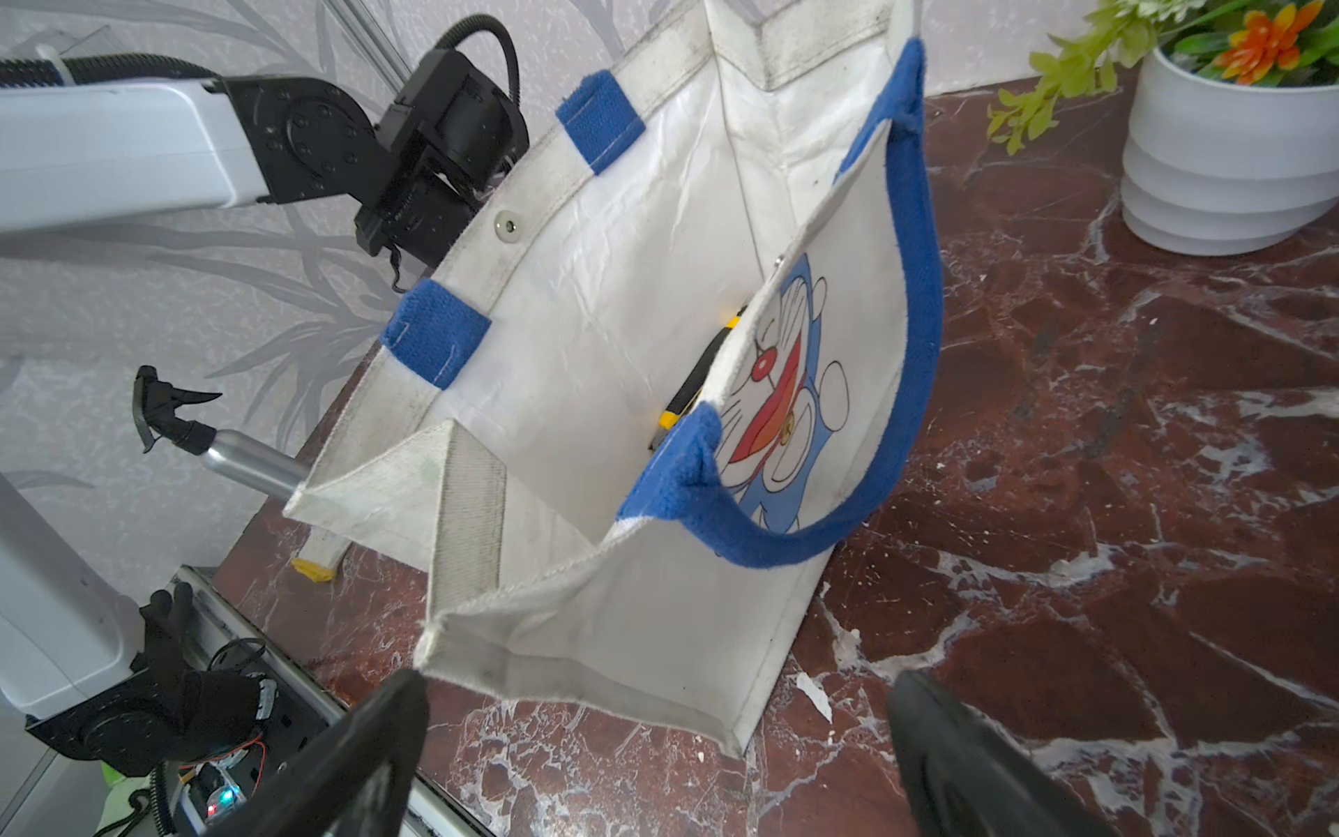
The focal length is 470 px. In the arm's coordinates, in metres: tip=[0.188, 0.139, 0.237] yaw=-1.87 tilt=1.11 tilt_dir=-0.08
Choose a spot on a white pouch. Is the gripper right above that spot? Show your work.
White pouch: pixel (722, 187)
Going straight down, the gripper lands at: (815, 740)
Error right in the image ≈ 0.012 m (measured in the arm's xy plane; from this camera angle, the point appears left of the landing spot)
Error up in the image ≈ 0.288 m
Image right, in the arm's axes = (cos(yaw), sin(yaw)) = (cos(-1.87), sin(-1.87)) = (-0.295, -0.956)
Image up, in the arm's axes = (-sin(yaw), cos(yaw)) = (0.956, -0.295)
Move = error right × image right + error up × image up = 0.012 × (-0.295, -0.956) + 0.288 × (0.956, -0.295) = (0.272, -0.096) m
New position = tip + move = (0.188, 0.139) + (0.272, -0.096) = (0.460, 0.043) m
Length of the move = √(0.272² + (-0.096)²) = 0.288 m
Lined up (within 0.02 m)? 0.288 ≥ 0.02, so no
